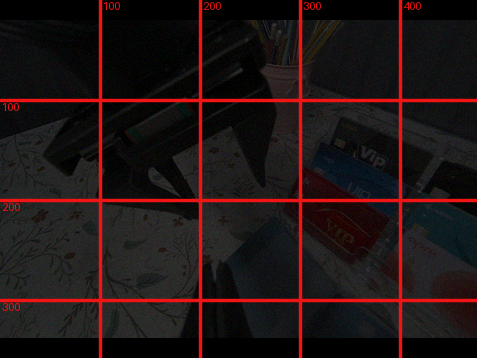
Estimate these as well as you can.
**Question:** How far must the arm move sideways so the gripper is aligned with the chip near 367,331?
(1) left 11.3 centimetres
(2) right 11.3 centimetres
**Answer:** 2

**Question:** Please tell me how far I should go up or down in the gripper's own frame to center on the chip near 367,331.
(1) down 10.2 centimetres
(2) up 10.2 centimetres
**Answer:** 1

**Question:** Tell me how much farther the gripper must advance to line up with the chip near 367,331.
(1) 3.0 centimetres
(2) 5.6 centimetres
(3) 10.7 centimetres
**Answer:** 1

